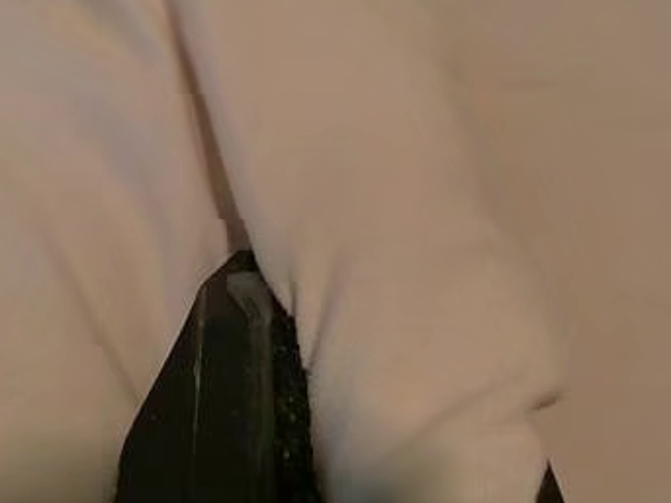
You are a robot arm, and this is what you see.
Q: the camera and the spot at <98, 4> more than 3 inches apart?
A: Yes
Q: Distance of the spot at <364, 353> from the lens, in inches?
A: 2.8 inches
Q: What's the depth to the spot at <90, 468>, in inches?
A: 3.0 inches
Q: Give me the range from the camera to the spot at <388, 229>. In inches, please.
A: 3.4 inches
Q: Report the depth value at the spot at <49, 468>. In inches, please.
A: 3.0 inches
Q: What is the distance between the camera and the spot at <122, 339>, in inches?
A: 3.5 inches
